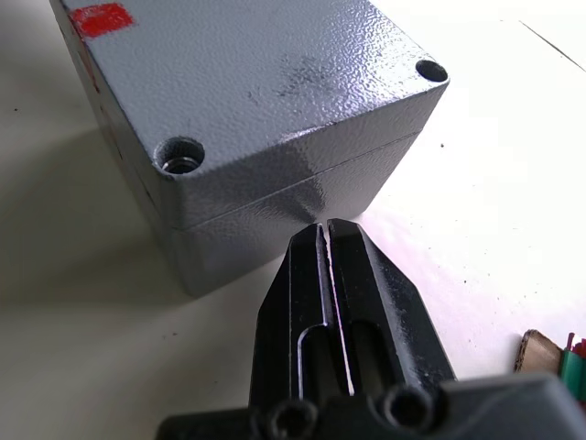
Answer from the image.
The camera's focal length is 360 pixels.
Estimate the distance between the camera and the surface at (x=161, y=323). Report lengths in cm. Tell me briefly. 10.0 cm or so.
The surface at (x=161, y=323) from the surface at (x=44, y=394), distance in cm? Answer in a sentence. They're about 3.2 cm apart.
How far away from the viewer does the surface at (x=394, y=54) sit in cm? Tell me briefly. About 8.0 cm.
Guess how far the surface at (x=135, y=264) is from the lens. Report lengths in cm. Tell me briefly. Maybe 10.8 cm.
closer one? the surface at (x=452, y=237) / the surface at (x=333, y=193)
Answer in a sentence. It's the surface at (x=333, y=193).
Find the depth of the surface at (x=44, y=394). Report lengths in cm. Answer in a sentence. That's 8.8 cm.
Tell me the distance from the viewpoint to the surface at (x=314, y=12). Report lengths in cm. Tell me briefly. 8.5 cm or so.
